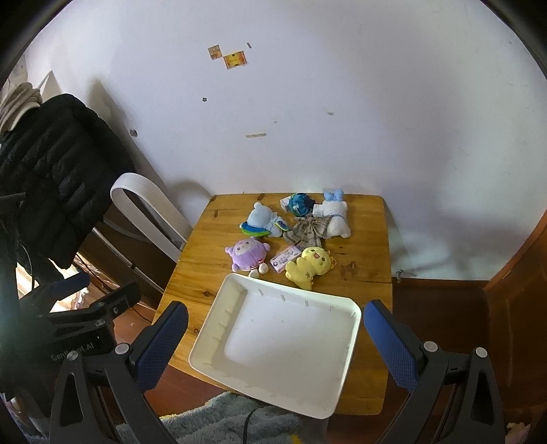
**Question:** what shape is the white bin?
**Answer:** Rectangular with rounded corners

**Question:** camera distance: the light-blue plush at <261, 219> less than the empty white tray at <218, 320>? (yes/no)
**Answer:** no

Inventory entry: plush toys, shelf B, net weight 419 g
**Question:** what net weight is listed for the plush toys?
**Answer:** The listed net weight is 419 g.

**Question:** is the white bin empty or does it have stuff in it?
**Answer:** The white bin is empty.

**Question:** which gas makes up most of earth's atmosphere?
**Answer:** Nitrogen makes up most of Earth's atmosphere.

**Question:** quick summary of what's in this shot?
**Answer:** A wooden table against a pale wall holds a white plastic bin and a cluster of soft toys and small items, with black gripper parts in the foreground.

